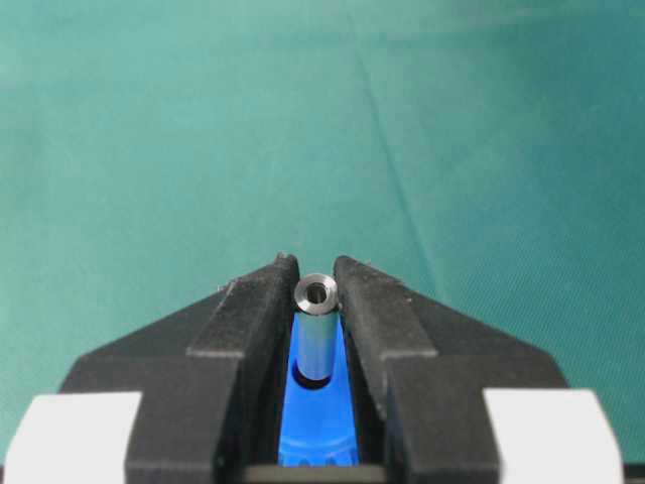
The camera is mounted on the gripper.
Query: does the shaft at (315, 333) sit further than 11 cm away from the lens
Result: Yes.
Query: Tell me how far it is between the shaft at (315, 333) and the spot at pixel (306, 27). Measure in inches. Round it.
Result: Around 10 in.
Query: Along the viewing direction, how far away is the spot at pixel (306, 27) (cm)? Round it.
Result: Around 34 cm.
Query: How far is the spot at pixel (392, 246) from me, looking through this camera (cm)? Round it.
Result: Around 28 cm.
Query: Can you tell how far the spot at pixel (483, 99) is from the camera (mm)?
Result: Around 325 mm.
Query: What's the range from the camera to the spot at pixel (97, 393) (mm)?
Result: Around 79 mm.
